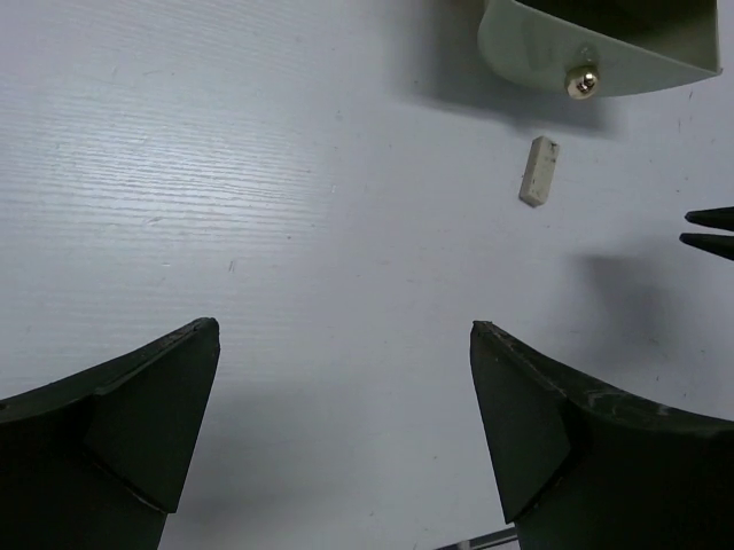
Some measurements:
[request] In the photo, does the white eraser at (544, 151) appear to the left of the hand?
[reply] No.
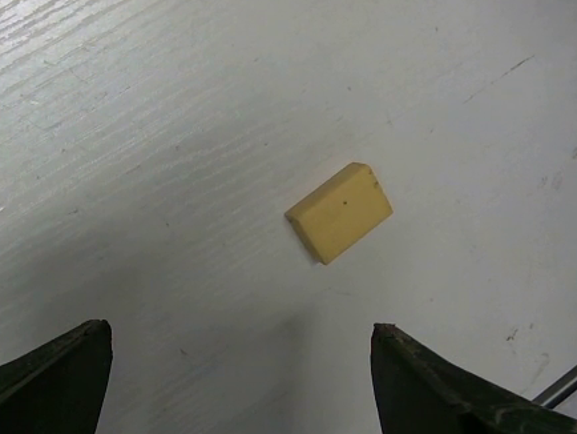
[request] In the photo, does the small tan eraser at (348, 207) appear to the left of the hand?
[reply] No.
